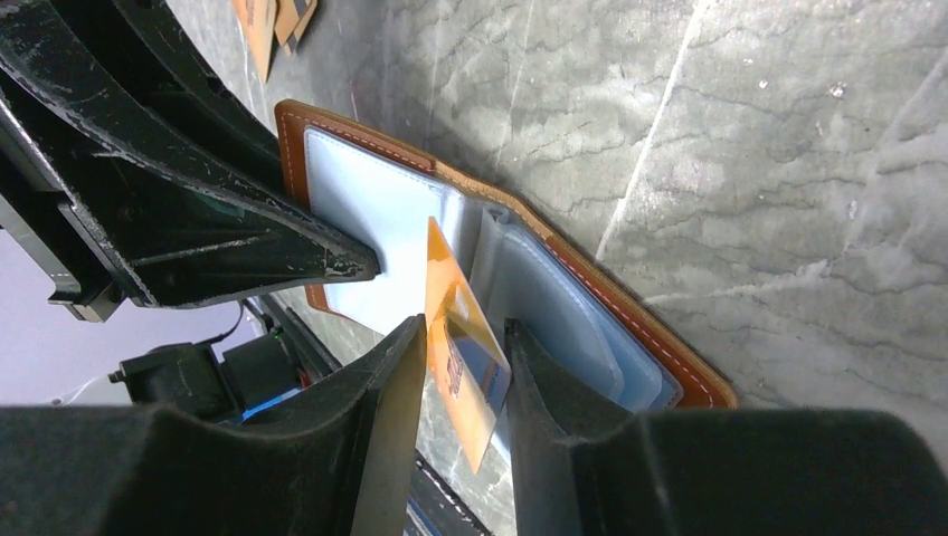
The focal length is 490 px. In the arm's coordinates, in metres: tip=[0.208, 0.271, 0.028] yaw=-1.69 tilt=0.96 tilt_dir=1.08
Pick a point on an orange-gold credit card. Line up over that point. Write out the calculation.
Orange-gold credit card: at (468, 365)
Spot straight below the gripper: (464, 326)
Gap right in the picture ≈ 0.012 m
Gap up in the picture ≈ -0.003 m
Picture right, in the arm's axes = (cos(yaw), sin(yaw)) = (cos(-1.69), sin(-1.69)) = (-0.119, -0.993)
Picture up, in the arm's axes = (-sin(yaw), cos(yaw)) = (0.993, -0.119)
Move = gap right * picture right + gap up * picture up = 0.012 * (-0.119, -0.993) + (-0.003) * (0.993, -0.119) = (-0.004, -0.012) m
Target = tip + move = (0.208, 0.271) + (-0.004, -0.012) = (0.204, 0.259) m
Length of the move = sqrt((-0.004)^2 + (-0.012)^2) = 0.013 m
Lined up to begin with (within 0.02 m)? 0.013 < 0.02, so yes
